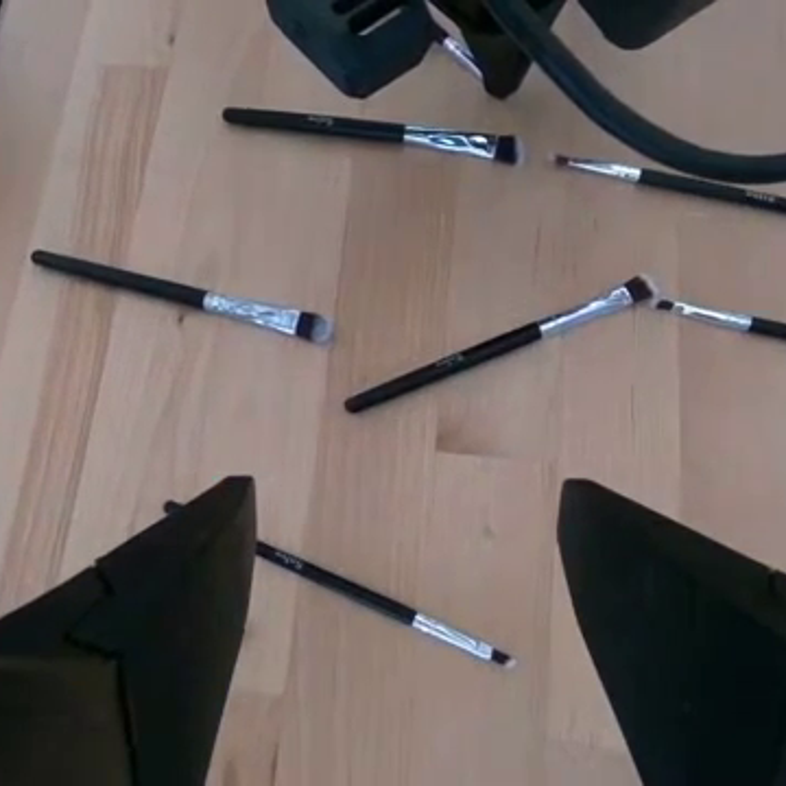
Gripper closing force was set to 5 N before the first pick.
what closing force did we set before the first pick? 5 N
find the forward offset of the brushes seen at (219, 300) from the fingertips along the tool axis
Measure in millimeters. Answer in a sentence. The along-axis distance from the fingertips to the brushes seen at (219, 300) works out to 196 mm.
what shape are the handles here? long, thin and straight
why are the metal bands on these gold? They aren't gold, they're silver.
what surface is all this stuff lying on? It's lying on a light wooden surface with visible grain.
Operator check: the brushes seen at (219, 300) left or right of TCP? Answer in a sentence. To center on the brushes seen at (219, 300), the arm must translate left.
